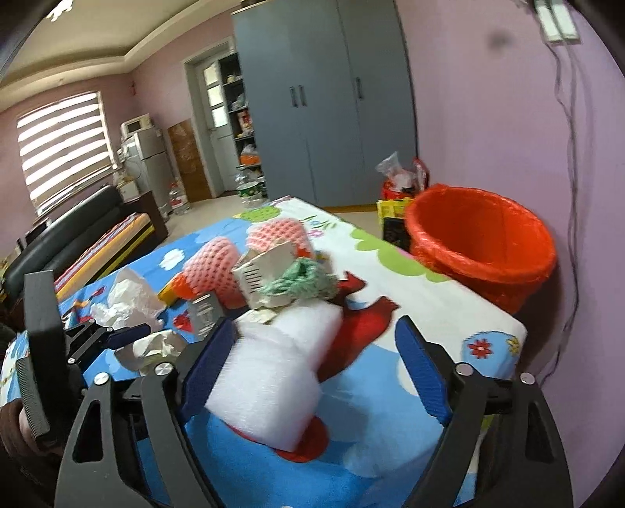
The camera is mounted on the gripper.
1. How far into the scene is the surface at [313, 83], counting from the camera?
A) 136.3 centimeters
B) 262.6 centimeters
A
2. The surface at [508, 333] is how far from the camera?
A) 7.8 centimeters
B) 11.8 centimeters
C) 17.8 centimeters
C
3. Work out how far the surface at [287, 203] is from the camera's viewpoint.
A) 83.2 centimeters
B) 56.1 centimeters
B
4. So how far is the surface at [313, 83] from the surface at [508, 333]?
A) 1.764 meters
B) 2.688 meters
A
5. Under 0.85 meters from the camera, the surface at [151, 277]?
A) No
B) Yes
B
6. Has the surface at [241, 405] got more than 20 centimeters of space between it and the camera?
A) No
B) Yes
A
